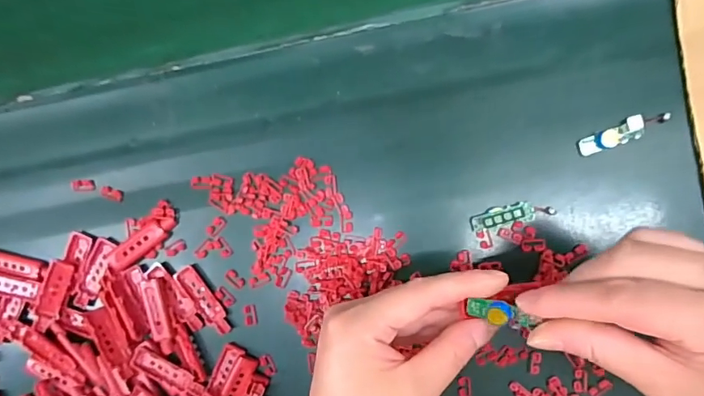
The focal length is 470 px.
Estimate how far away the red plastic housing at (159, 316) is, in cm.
33.2
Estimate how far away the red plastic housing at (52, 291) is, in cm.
33.9
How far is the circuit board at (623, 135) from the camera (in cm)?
28.8
